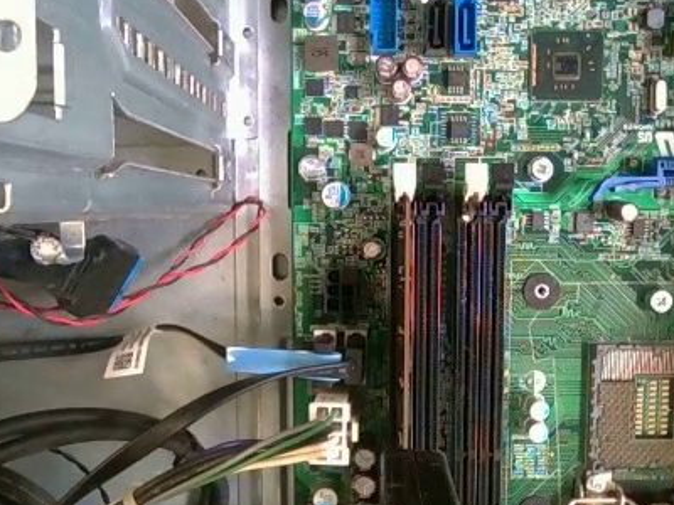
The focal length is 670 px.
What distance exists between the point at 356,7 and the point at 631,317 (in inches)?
5.19

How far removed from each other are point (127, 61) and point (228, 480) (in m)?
0.155

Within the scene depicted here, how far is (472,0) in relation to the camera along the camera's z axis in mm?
199

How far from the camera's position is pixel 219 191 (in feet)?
0.658

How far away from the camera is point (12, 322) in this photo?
22.8 centimetres

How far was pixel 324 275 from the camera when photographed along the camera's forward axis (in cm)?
21.1

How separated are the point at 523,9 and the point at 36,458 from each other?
0.708ft

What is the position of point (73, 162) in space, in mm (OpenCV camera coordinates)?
(-38, -13, 98)

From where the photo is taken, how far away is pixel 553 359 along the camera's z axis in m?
0.213

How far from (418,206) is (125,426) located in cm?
10.9

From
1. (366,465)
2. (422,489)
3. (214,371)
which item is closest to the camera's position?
(422,489)

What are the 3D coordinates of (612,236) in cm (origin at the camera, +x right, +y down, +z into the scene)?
(8.9, -0.5, 21.0)

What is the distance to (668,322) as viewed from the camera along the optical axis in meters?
0.211

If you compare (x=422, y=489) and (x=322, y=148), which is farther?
(x=322, y=148)

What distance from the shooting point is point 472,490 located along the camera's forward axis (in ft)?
0.689

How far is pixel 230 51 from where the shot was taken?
0.209 metres

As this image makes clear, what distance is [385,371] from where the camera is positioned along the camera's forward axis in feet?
0.697

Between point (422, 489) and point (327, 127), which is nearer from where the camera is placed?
point (422, 489)

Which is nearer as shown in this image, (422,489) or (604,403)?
(422,489)

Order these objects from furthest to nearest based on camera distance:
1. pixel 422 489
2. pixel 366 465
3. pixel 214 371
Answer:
pixel 214 371 > pixel 366 465 > pixel 422 489

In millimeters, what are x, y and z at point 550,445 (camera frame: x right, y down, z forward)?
(70, 64, 215)

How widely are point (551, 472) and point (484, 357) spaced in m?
0.047

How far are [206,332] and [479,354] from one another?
0.298ft
